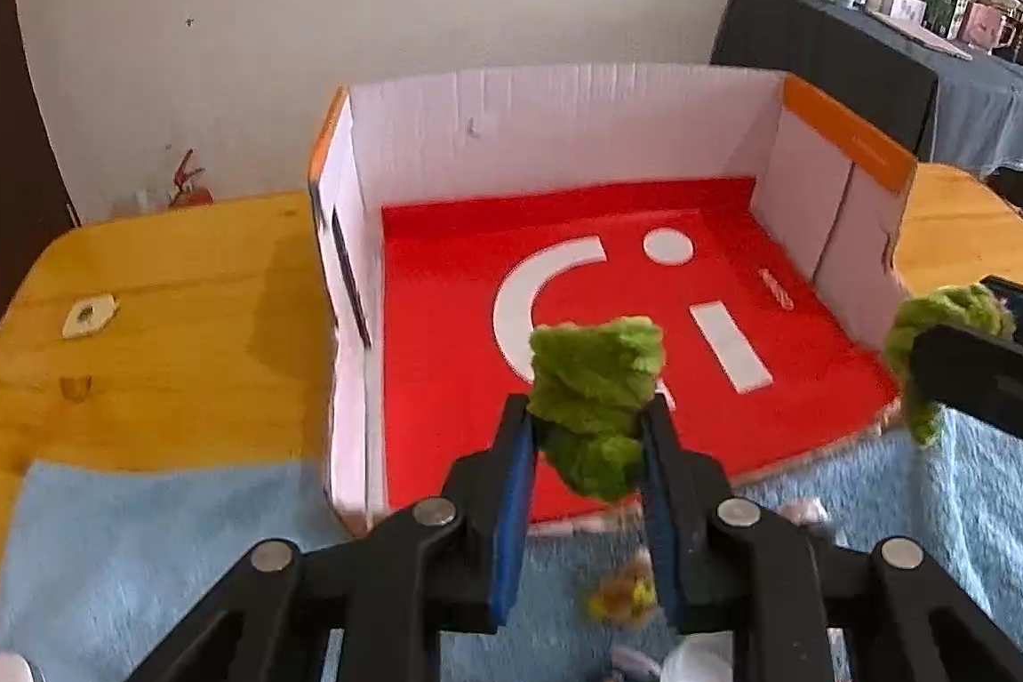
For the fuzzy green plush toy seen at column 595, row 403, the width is 2.3 cm.
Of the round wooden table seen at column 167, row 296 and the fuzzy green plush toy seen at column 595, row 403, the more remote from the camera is the round wooden table.
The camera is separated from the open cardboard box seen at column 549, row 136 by 32.3 cm.
